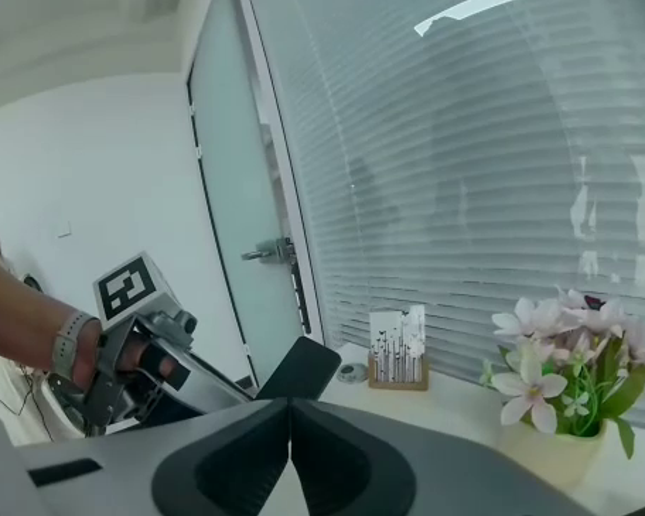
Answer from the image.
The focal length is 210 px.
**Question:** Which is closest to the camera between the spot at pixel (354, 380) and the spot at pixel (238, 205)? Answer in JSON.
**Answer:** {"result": "spot at pixel (354, 380)"}

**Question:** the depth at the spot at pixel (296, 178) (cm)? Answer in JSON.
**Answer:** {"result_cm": 55.1}

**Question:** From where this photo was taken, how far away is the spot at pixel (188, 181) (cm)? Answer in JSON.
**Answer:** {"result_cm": 117.3}

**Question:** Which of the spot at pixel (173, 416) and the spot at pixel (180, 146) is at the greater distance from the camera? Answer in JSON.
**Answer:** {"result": "spot at pixel (180, 146)"}

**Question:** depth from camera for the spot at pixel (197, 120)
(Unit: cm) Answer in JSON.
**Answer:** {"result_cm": 108.3}

